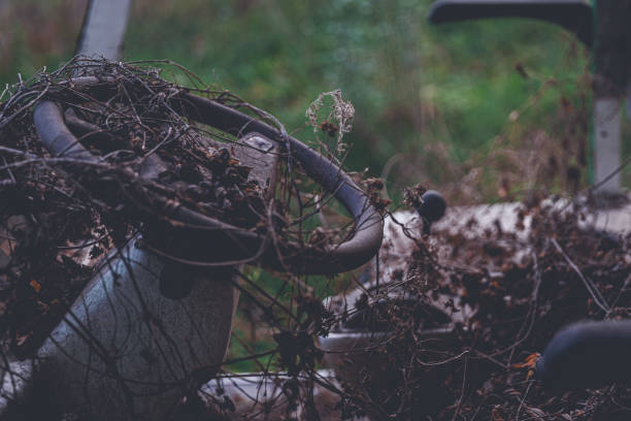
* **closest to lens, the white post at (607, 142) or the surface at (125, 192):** surface at (125, 192)
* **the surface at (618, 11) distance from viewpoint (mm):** 1453
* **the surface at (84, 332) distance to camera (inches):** 32.7
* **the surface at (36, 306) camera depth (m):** 0.844
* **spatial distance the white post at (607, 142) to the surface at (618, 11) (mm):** 217
